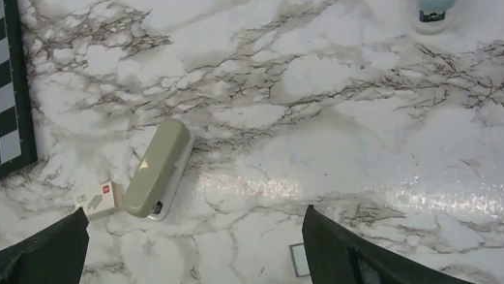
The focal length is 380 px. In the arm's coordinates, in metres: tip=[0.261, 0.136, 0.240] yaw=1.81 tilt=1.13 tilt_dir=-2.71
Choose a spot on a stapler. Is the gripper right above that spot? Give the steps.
Stapler: at (150, 193)
Going straight down, the gripper lands at: (298, 240)
Gap right in the picture ≈ -0.130 m
Gap up in the picture ≈ 0.047 m
Picture right, in the arm's axes = (cos(yaw), sin(yaw)) = (cos(1.81), sin(1.81)) = (-0.237, 0.972)
Picture up, in the arm's axes = (-sin(yaw), cos(yaw)) = (-0.972, -0.237)
Move = gap right * picture right + gap up * picture up = -0.130 * (-0.237, 0.972) + 0.047 * (-0.972, -0.237) = (-0.015, -0.137) m
New position = tip + move = (0.261, 0.136) + (-0.015, -0.137) = (0.246, -0.001) m
Distance to move = sqrt((-0.015)^2 + (-0.137)^2) = 0.138 m
Lined up (within 0.02 m)? 0.138 >= 0.02, so no
